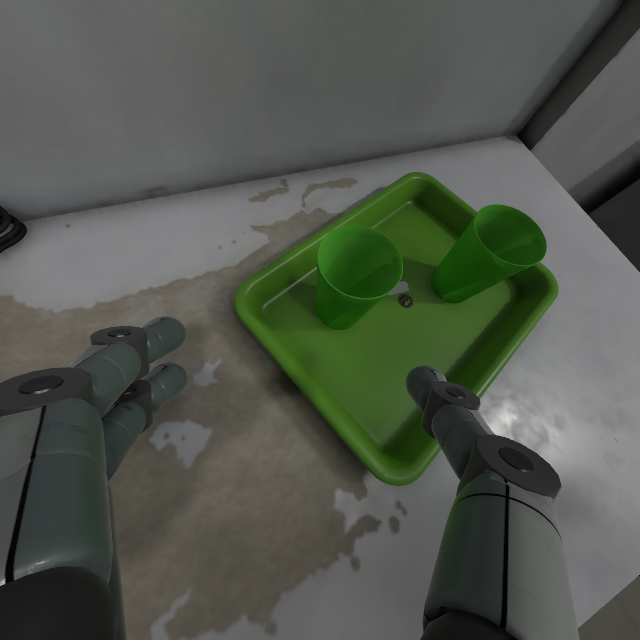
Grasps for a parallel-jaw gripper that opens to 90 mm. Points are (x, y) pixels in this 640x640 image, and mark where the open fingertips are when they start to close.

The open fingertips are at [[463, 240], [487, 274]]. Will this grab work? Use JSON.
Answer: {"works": false, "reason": "too_narrow"}

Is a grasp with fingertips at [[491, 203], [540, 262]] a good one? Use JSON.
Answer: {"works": false, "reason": "slips"}

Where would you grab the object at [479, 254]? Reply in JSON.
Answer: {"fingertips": [[458, 224], [521, 281]]}

